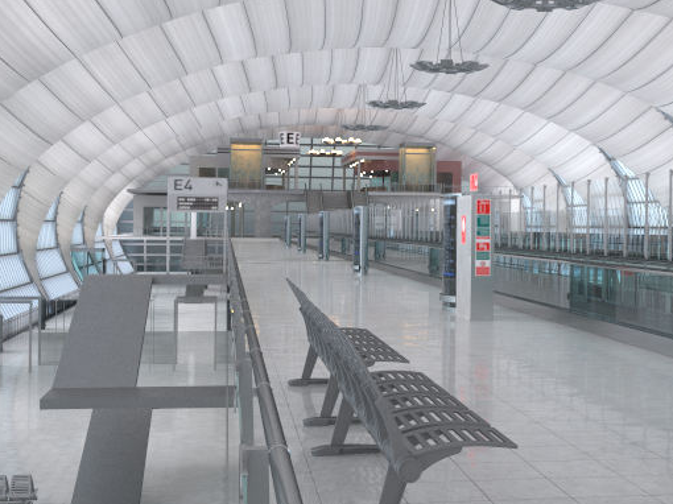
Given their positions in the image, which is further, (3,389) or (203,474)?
(3,389)

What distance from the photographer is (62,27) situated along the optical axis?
44.7 metres

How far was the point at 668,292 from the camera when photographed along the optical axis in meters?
12.5

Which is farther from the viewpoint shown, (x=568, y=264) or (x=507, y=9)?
(x=507, y=9)

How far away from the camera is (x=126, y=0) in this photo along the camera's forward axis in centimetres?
4477

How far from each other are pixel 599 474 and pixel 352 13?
5780 cm

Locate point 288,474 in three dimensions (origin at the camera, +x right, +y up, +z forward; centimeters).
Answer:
(-9, -41, 219)

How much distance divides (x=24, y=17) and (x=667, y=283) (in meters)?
35.3

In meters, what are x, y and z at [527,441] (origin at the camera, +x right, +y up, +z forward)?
(1.21, -1.20, 7.37)

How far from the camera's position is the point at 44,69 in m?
47.6

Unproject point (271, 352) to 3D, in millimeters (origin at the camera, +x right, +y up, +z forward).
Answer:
(-676, -1060, 12515)

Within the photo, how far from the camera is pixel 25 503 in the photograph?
1009 inches

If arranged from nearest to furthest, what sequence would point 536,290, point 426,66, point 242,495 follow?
point 242,495, point 536,290, point 426,66

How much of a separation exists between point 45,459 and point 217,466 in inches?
186

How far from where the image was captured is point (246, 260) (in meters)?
44.3

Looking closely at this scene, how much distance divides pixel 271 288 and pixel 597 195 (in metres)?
8.15

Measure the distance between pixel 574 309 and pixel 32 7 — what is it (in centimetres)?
3203

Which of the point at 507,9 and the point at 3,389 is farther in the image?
the point at 507,9

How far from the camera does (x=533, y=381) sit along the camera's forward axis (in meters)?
10.2

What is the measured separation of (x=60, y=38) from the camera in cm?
4542

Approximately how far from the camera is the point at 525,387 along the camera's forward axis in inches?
388

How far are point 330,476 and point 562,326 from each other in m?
9.98

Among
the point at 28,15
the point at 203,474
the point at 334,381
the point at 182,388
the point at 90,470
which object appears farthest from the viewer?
the point at 28,15
